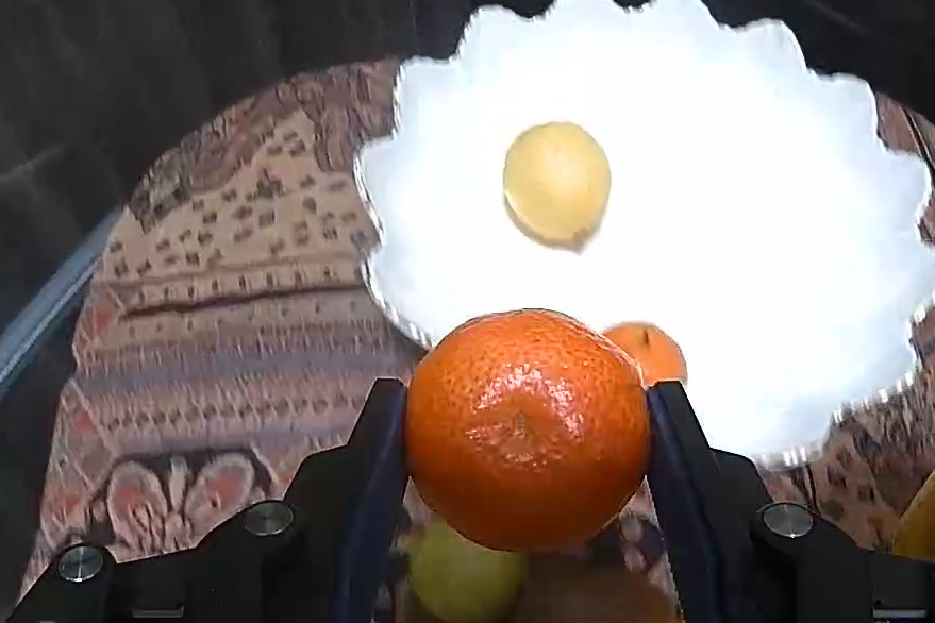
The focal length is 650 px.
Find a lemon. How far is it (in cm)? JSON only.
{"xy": [554, 164], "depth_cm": 31.0}
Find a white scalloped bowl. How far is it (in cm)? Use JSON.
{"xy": [761, 216], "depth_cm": 34.7}
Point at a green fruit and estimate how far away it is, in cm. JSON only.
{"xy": [466, 581], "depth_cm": 21.3}
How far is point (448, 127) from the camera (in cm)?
33.5
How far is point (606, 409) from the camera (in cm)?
10.1
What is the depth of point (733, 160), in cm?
36.3
